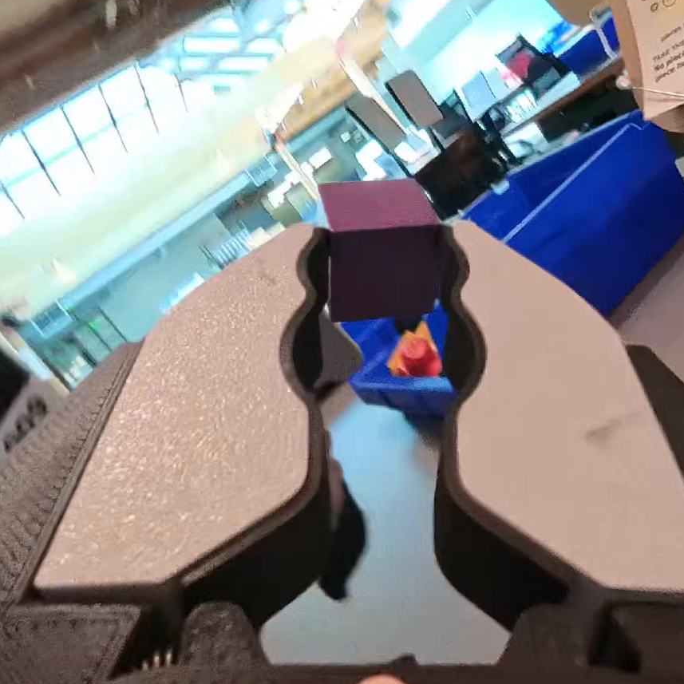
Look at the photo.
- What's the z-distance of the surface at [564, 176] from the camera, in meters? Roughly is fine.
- about 0.62 m
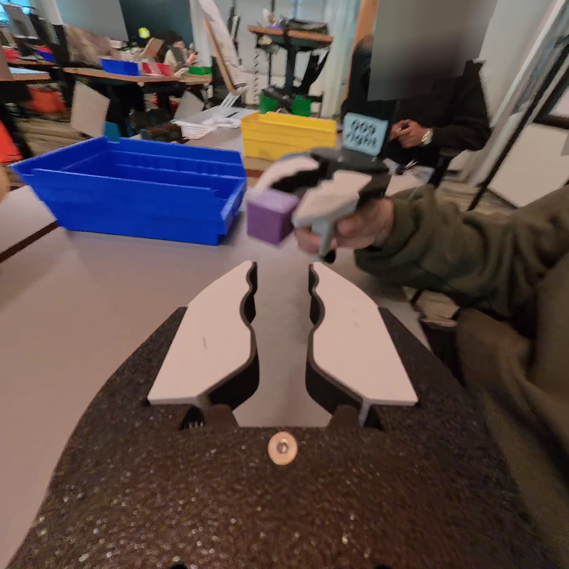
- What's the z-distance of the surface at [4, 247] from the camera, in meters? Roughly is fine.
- about 0.36 m
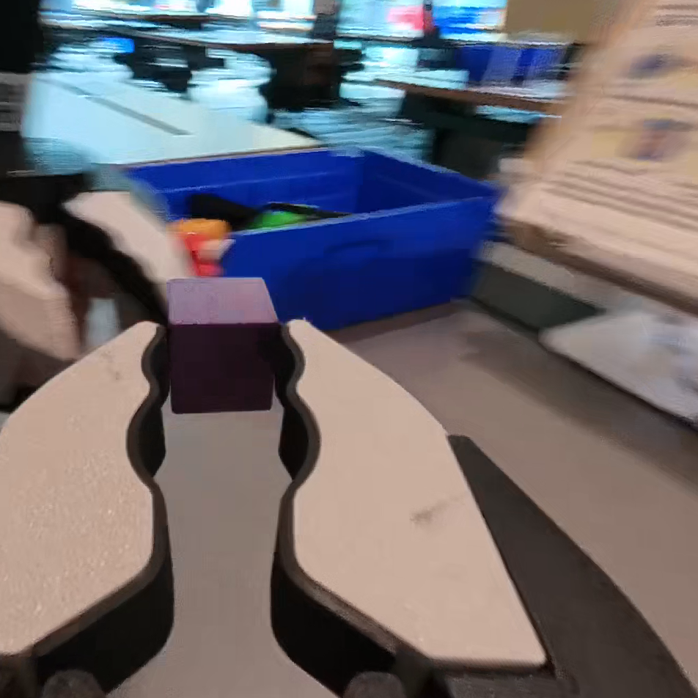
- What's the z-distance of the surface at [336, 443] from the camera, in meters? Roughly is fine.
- about 0.09 m
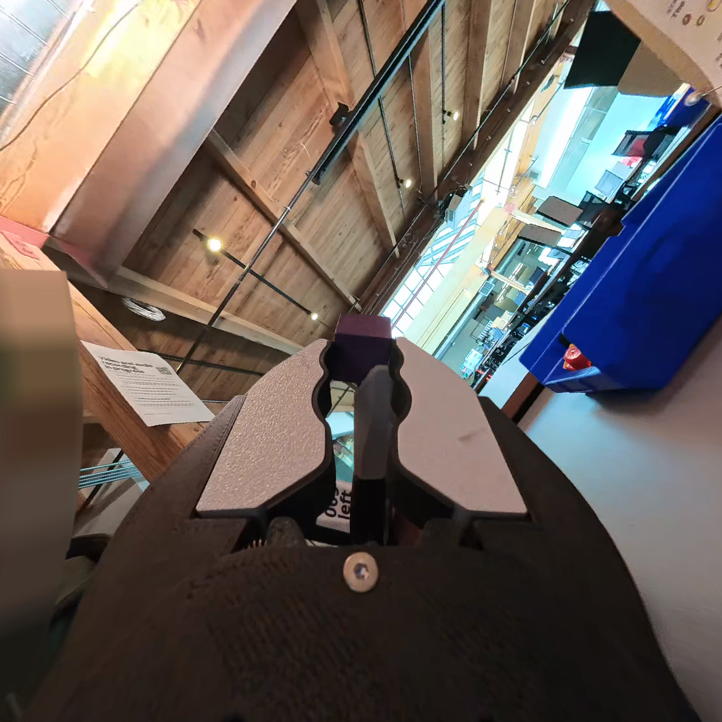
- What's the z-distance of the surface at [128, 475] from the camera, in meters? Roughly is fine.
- about 3.02 m
